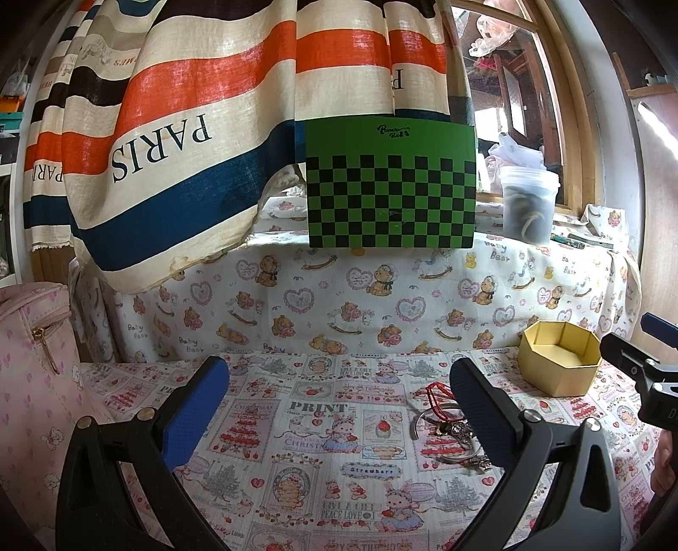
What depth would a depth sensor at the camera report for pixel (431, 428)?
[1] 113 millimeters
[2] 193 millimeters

2

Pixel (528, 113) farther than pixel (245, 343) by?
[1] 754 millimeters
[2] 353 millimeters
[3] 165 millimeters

2

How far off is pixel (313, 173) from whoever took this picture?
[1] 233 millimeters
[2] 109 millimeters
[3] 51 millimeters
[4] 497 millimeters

1

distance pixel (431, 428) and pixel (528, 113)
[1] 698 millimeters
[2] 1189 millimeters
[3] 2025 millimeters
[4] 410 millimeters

2

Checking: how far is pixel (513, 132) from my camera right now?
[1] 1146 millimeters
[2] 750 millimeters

2

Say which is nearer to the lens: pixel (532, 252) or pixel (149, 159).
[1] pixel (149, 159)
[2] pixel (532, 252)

1

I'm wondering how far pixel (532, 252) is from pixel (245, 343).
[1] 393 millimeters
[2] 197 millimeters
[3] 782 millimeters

1

